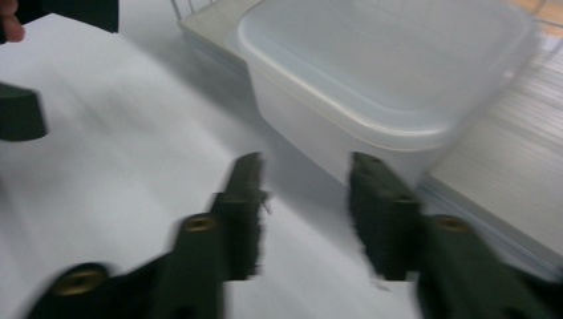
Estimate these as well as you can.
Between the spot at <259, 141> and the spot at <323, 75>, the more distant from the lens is the spot at <259, 141>.
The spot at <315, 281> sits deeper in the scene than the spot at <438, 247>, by 8.9 cm.
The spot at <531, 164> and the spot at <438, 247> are 14.8 cm apart.
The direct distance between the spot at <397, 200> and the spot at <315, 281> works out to 9.6 cm.
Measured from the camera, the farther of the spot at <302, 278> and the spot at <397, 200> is the spot at <302, 278>.
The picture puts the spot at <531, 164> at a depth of 16.2 cm.
